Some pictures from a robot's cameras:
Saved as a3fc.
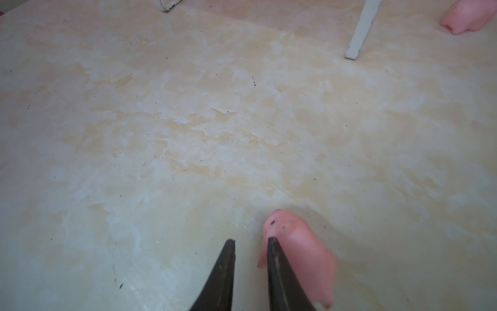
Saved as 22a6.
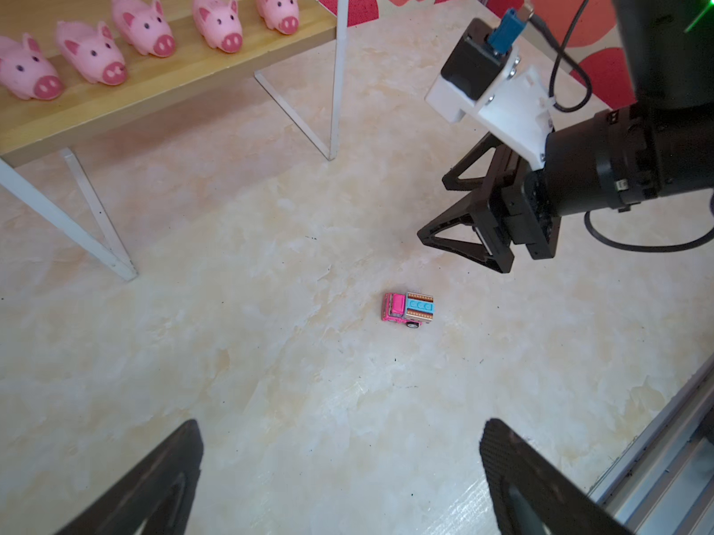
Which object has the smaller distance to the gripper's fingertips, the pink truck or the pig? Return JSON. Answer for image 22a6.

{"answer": "pink truck"}

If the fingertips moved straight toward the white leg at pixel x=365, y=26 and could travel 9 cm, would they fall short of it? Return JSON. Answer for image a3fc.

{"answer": true}

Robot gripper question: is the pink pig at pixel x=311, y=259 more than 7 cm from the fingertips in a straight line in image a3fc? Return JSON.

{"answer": false}

